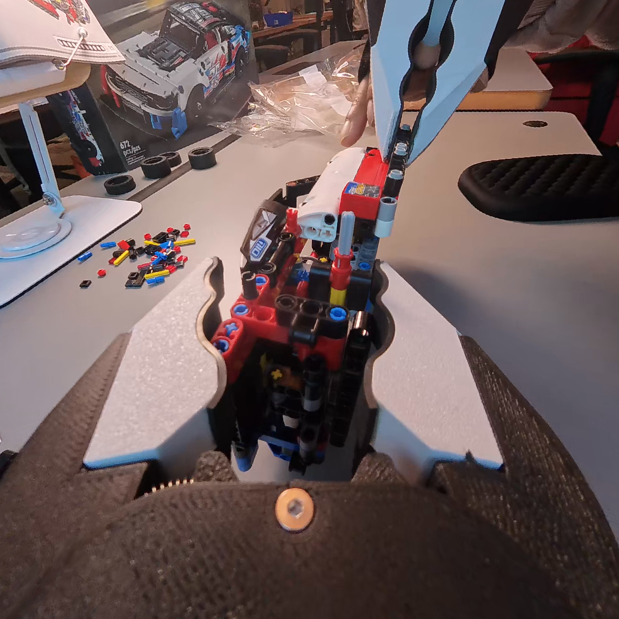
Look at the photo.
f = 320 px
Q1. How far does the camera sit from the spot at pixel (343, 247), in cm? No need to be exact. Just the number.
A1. 12

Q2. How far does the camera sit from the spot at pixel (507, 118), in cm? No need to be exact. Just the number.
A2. 57

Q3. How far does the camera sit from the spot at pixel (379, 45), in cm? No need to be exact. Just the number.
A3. 17

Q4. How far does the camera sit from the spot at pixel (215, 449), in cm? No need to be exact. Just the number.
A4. 8

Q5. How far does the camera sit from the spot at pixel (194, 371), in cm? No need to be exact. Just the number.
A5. 8

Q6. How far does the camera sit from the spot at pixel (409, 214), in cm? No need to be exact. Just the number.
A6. 36

